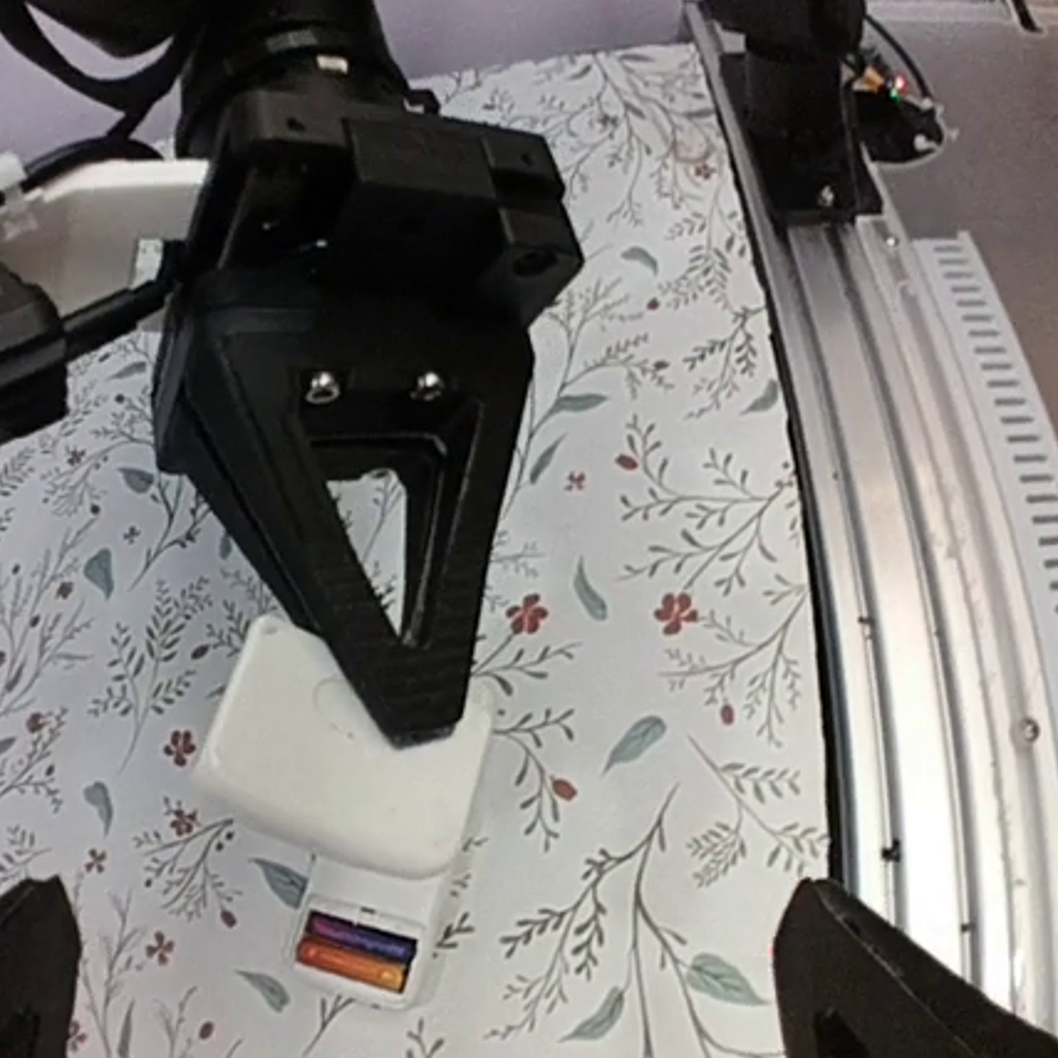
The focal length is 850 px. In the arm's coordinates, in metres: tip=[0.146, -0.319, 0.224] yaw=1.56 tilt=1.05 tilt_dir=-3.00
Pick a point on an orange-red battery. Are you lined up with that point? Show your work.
Orange-red battery: at (318, 955)
Going straight down, the gripper lands at: (582, 985)
Gap right in the image ~ -0.097 m
Gap up in the image ~ 0.013 m
Image right, in the arm's axes = (cos(yaw), sin(yaw)) = (cos(1.56), sin(1.56)) = (0.011, 1.000)
Image up, in the arm's axes = (-sin(yaw), cos(yaw)) = (-1.000, 0.011)
Move = gap right * image right + gap up * image up = -0.097 * (0.011, 1.000) + 0.013 * (-1.000, 0.011) = (-0.014, -0.097) m
Goal = tip + move = (0.146, -0.319) + (-0.014, -0.097) = (0.132, -0.416) m
Length of the move = sqrt((-0.014)**2 + (-0.097)**2) = 0.098 m
Lined up (within 0.02 m)? 0.098 >= 0.02, so no
